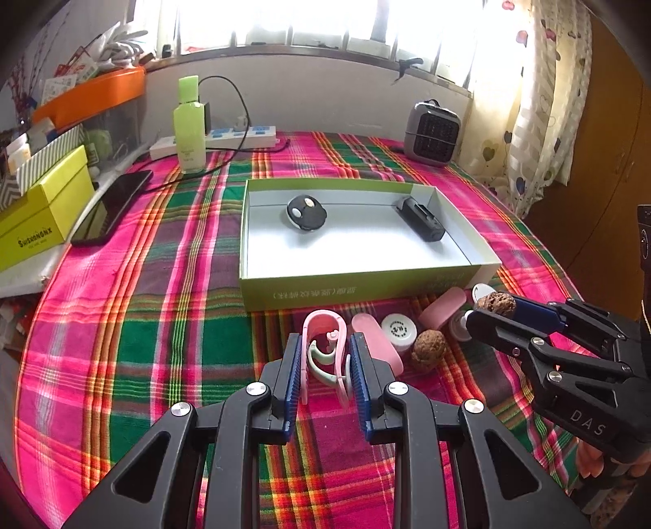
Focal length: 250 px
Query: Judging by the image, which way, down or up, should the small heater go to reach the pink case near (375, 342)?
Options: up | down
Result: down
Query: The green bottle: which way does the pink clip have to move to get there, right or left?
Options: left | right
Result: left
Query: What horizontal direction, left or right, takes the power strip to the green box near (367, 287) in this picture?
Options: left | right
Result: right
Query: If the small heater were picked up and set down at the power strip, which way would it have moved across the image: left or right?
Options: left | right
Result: left
